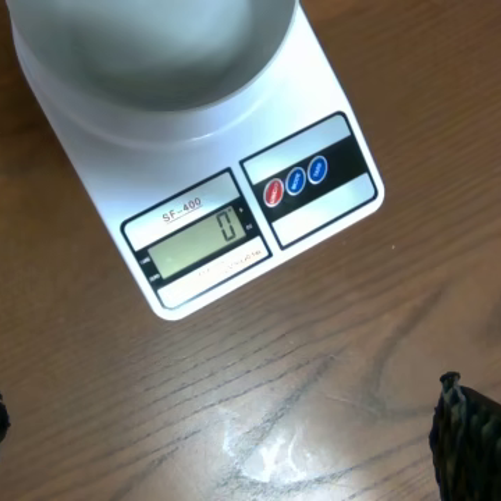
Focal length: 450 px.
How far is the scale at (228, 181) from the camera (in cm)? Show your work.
Actual span ≈ 15.0 cm
Edges: (80, 178), (322, 51)
Span in pixels = sqrt((322 - 80)^2 + (178 - 51)^2) = 273 px
Depth = focal length * actual span / span in pixels = 450 * 15.0 / 273 = 24.7 cm
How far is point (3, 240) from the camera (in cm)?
25.0
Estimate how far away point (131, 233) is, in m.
0.240
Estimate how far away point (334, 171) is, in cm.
25.8
